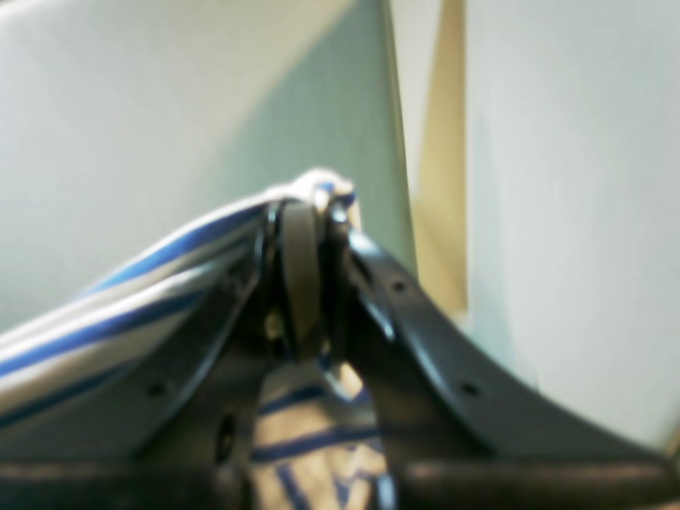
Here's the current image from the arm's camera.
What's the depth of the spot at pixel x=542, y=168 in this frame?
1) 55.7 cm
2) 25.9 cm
2

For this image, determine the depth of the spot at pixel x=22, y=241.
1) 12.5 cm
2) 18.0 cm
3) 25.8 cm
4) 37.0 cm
4

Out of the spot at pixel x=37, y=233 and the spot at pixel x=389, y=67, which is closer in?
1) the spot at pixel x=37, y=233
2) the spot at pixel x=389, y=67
2

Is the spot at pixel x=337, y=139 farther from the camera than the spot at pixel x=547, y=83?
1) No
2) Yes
2

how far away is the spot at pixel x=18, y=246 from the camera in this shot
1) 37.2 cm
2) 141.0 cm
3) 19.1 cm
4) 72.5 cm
1

